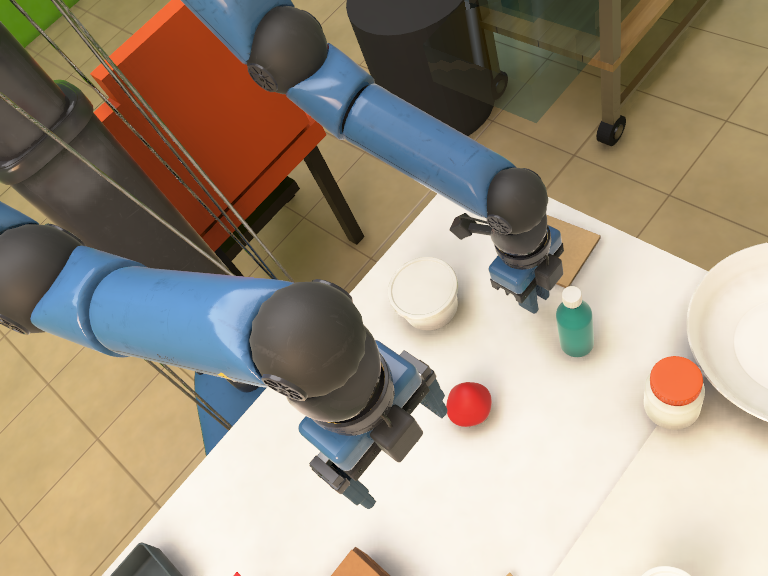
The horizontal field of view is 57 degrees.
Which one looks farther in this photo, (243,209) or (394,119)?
(243,209)

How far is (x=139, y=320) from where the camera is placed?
524 millimetres

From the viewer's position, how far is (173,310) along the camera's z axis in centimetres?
50.0

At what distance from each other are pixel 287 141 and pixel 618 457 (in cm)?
108.7

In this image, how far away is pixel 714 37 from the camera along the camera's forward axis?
2173 mm

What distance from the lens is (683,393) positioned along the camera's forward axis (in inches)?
32.58

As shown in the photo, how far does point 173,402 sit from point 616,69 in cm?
151.8

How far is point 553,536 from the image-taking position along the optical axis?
34.34 inches

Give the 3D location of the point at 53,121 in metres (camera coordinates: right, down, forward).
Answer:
(-0.472, -0.238, 1.013)

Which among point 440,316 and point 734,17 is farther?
point 734,17

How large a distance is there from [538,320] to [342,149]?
1479 mm

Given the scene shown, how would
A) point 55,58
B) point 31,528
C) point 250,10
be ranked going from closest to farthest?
point 250,10 → point 31,528 → point 55,58

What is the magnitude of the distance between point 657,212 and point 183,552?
1494mm

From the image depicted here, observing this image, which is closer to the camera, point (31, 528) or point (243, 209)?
point (243, 209)

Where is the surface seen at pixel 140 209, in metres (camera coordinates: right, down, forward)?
(-0.408, -0.131, 1.187)

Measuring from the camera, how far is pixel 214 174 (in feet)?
5.09

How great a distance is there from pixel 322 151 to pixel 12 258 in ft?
6.06

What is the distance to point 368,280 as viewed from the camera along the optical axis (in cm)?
114.2

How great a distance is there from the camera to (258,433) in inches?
41.59

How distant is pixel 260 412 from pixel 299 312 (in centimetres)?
67.8

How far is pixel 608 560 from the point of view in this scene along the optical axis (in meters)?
0.84

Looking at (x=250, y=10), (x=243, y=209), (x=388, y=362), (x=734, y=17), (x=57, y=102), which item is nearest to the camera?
(x=388, y=362)

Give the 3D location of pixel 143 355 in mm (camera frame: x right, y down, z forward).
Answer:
(-185, 52, 546)
